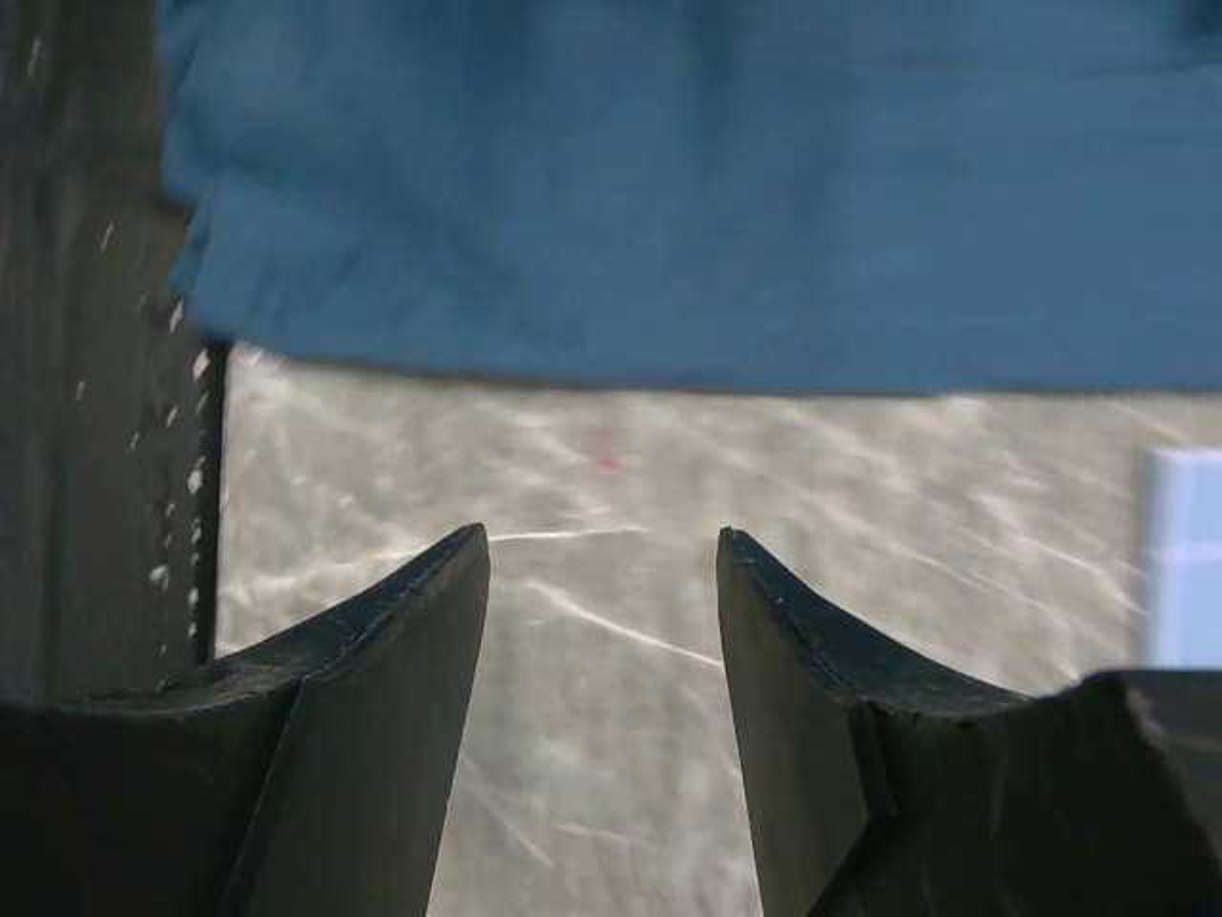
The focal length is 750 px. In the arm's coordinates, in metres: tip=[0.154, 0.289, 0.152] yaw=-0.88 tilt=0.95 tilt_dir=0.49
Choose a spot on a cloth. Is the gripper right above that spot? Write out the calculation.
Cloth: at (718, 195)
Where the gripper would land: (520, 520)
Offset right in the picture ≈ 0.074 m
Offset up in the picture ≈ 0.126 m
Picture right, in the arm's axes = (cos(yaw), sin(yaw)) = (cos(-0.88), sin(-0.88)) = (0.637, -0.771)
Picture up, in the arm's axes = (-sin(yaw), cos(yaw)) = (0.771, 0.637)
Move = offset right × picture right + offset up × picture up = 0.074 × (0.637, -0.771) + 0.126 × (0.771, 0.637) = (0.144, 0.023) m
Target = tip + move = (0.154, 0.289) + (0.144, 0.023) = (0.298, 0.312) m
Distance to move = √(0.144² + 0.023²) = 0.146 m
Lined up (within 0.02 m)? 0.146 ≥ 0.02, so no
